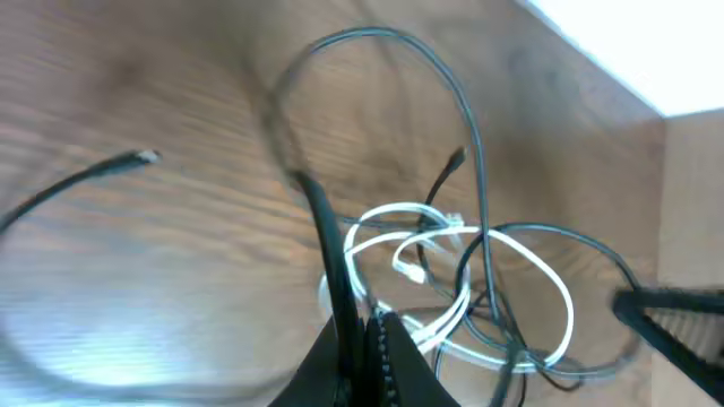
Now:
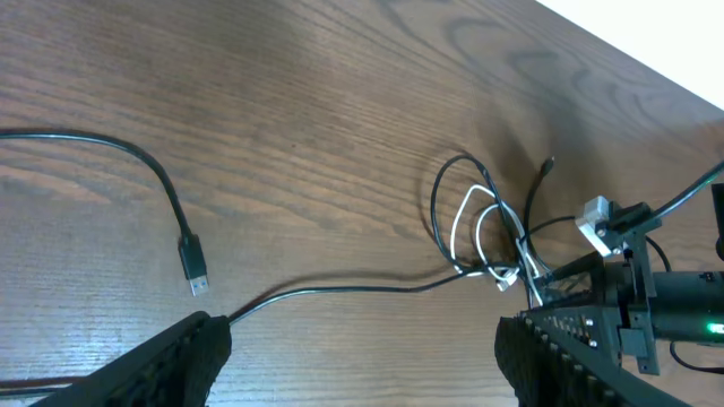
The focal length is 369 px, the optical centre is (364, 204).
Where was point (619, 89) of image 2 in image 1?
[558, 77]
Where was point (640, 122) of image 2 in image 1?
[578, 116]
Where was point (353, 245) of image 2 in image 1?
[176, 272]
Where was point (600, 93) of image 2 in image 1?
[537, 79]
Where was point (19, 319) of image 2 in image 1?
out of view
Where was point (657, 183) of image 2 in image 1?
[590, 185]
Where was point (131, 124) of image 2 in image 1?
out of view
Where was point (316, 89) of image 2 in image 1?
[115, 36]
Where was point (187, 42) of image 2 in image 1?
out of view
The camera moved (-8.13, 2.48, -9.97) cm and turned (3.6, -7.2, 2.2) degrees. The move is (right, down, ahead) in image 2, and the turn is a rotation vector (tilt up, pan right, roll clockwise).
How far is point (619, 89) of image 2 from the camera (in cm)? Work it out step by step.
In image 1: (558, 77)
Lens distortion: small
Without the rotation = (558, 77) rotated by (-3.6, 7.2, -2.2) degrees = (612, 85)
Shift in x = 612 − 619 = -7 px, too small to triangulate
Estimated depth ≈ 59.8 cm
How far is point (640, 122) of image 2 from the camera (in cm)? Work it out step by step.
In image 1: (578, 116)
Lens distortion: small
Without the rotation = (578, 116) rotated by (-3.6, 7.2, -2.2) degrees = (638, 124)
Shift in x = 638 − 640 = -2 px, too small to triangulate
Estimated depth ≈ 62.2 cm
